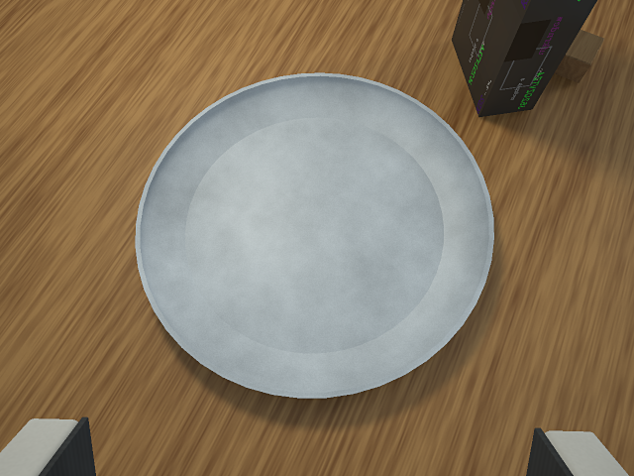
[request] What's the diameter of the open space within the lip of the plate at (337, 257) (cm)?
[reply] 26 centimeters
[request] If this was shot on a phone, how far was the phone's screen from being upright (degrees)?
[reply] 66°
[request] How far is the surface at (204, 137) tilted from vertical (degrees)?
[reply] 58°
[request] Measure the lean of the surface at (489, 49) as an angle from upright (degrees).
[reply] 0°
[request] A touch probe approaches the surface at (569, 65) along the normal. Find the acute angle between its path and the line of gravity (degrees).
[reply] 90°
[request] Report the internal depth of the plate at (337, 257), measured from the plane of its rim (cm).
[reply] 2 centimeters
